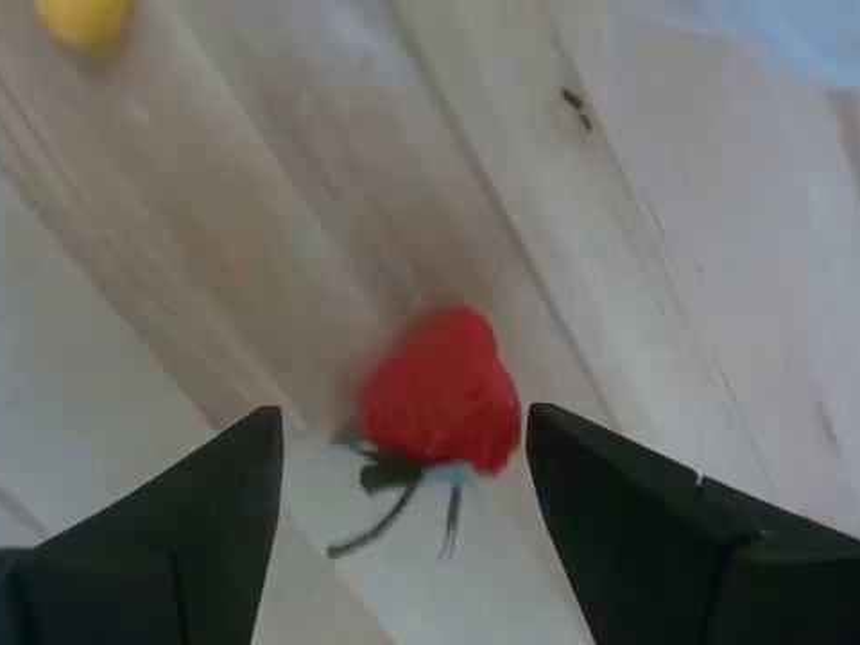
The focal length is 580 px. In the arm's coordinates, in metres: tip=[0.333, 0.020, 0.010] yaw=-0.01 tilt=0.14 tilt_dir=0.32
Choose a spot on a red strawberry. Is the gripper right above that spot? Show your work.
Red strawberry: pixel (443, 395)
Going straight down, the gripper lands at: (389, 386)
Error right in the picture ≈ 0.010 m
Error up in the picture ≈ -0.001 m
Picture right, in the arm's axes = (cos(yaw), sin(yaw)) = (cos(-0.01), sin(-0.01)) = (1.000, -0.010)
Picture up, in the arm's axes = (-sin(yaw), cos(yaw)) = (0.010, 1.000)
Move = error right * picture right + error up * picture up = 0.010 * (1.000, -0.010) + (-0.001) * (0.010, 1.000) = (0.010, -0.001) m
Target = tip + move = (0.333, 0.020) + (0.010, -0.001) = (0.343, 0.019) m
Distance to move = sqrt(0.010^2 + (-0.001)^2) = 0.010 m
Lined up (within 0.02 m)? 0.010 < 0.02, so yes
